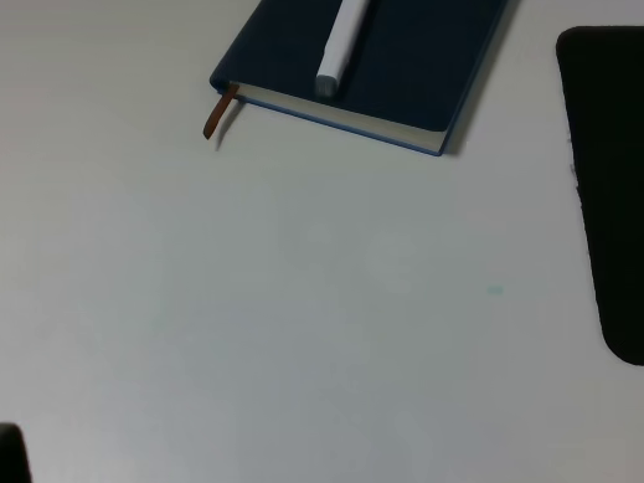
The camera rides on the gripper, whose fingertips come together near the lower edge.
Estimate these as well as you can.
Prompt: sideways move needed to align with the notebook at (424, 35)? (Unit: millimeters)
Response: Measured left/right from the fingertips, the notebook at (424, 35) sits 70 mm to the right.

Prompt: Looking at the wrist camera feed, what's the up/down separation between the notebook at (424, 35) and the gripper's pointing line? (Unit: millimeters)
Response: In the gripper's frame, the notebook at (424, 35) sits relative to its pointing line, up or down, at 33 mm up.

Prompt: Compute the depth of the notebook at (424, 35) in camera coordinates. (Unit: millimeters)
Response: The distance from the camera to the notebook at (424, 35) is 485 mm.

